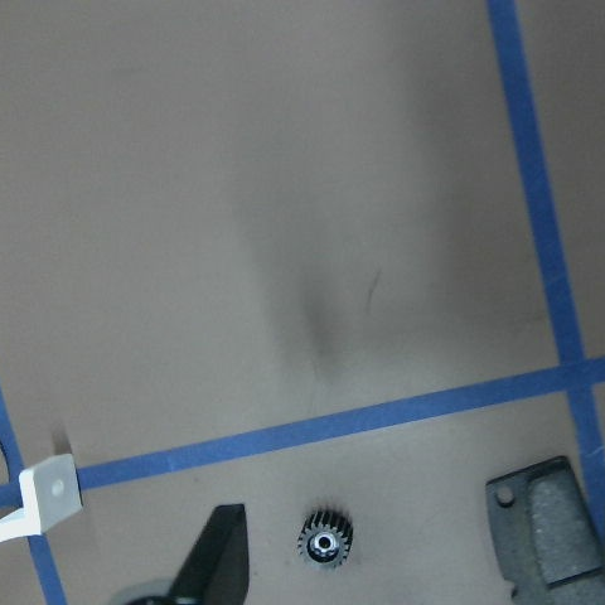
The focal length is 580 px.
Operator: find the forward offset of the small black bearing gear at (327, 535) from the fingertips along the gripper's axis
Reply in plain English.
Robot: For the fingertips to be even with the small black bearing gear at (327, 535), the arm must advance 7.5 cm.
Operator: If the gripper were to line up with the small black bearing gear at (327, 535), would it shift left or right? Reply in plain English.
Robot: To center on the small black bearing gear at (327, 535), the arm must translate left.
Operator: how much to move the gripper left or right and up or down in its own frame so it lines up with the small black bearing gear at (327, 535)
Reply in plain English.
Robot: The in-plane displacement from the gripper axis to the small black bearing gear at (327, 535) amounts to 3.3 cm to the left and 4.6 cm down.
